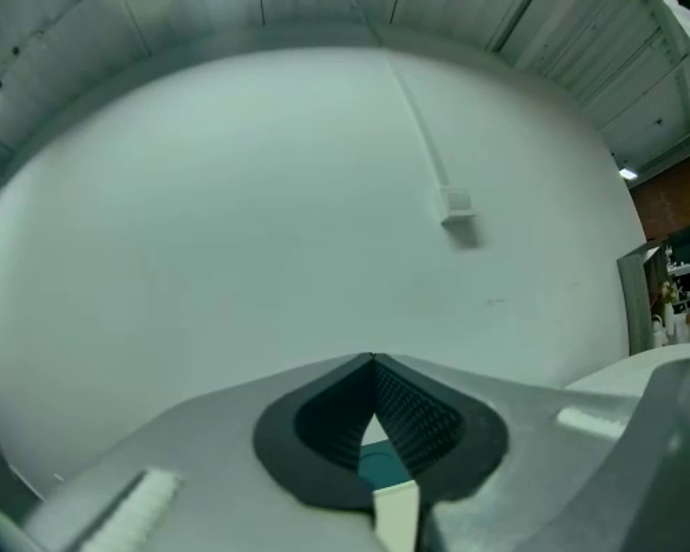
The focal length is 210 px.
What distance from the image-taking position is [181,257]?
430mm

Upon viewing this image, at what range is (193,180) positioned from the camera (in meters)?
0.46

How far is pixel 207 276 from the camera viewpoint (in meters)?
0.43

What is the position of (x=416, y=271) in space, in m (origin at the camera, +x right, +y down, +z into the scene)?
(0.160, -0.009, 0.454)

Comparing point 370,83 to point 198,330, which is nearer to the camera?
point 198,330

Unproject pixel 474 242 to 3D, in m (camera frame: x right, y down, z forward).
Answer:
(0.333, -0.083, 0.473)

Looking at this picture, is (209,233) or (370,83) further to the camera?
(370,83)

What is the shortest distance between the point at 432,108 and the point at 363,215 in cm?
50.5

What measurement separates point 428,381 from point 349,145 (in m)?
0.57

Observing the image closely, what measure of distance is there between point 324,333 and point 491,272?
0.44 meters

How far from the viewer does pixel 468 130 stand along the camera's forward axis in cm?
53.6

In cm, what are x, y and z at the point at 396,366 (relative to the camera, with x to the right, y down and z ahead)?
(2.4, 4.4, 9.5)

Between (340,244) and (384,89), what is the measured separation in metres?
0.59

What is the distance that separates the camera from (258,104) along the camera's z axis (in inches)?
19.81

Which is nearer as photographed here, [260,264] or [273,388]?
[273,388]

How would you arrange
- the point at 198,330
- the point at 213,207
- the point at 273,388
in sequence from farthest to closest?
the point at 213,207, the point at 198,330, the point at 273,388

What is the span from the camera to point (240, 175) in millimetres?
466

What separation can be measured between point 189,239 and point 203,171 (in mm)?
187

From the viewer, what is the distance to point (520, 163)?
53.5 cm

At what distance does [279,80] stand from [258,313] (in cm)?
73.8

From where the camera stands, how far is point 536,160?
546 mm

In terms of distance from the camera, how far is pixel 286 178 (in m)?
0.47

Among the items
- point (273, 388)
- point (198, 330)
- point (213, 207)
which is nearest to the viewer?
point (273, 388)
